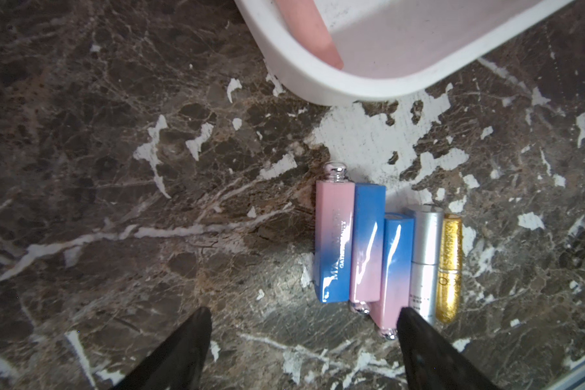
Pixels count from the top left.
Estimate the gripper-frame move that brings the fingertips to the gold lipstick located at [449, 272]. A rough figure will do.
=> Right: 10 centimetres / down: 2 centimetres / forward: 5 centimetres.
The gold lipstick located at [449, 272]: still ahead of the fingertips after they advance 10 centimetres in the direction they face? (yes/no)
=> No.
